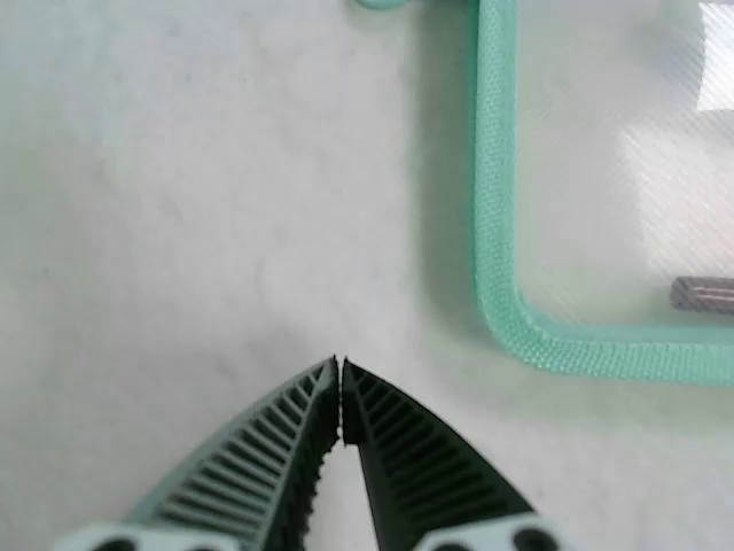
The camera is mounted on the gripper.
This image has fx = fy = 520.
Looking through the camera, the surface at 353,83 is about 20.6 centimeters away.
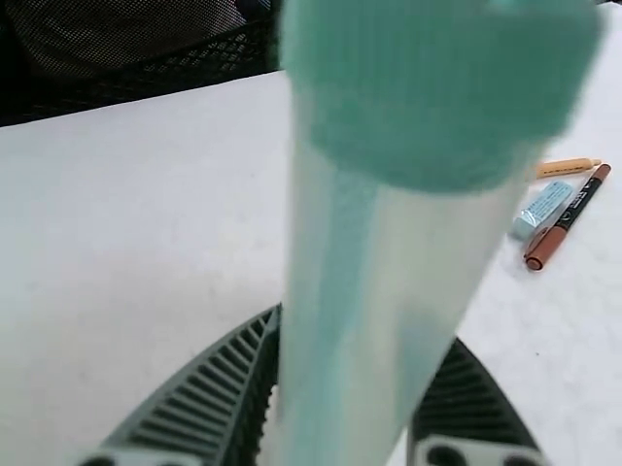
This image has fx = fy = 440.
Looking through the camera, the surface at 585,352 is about 23.3 centimeters away.
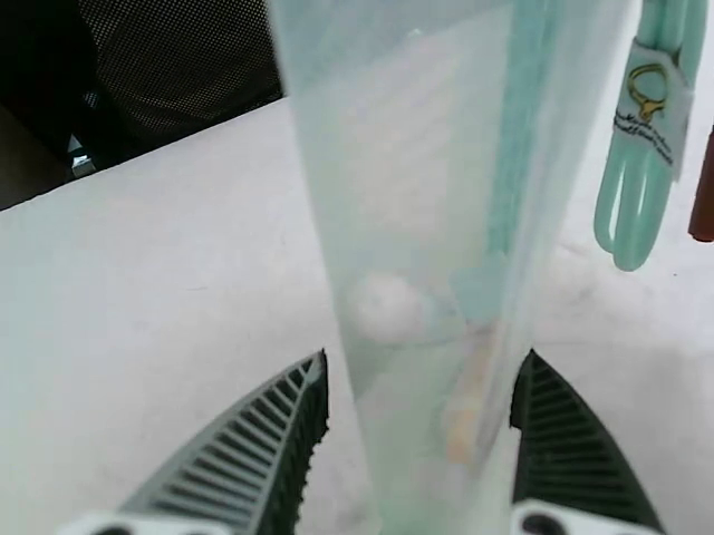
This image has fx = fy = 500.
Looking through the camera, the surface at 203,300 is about 30.2 centimeters away.
